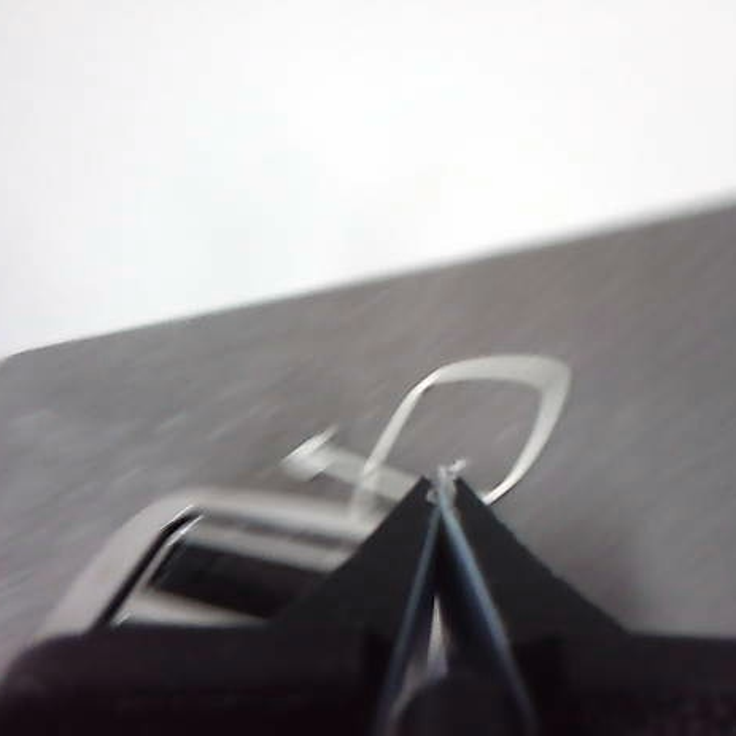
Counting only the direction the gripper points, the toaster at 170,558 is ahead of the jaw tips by 22.9 centimetres.
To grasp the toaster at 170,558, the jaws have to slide left.
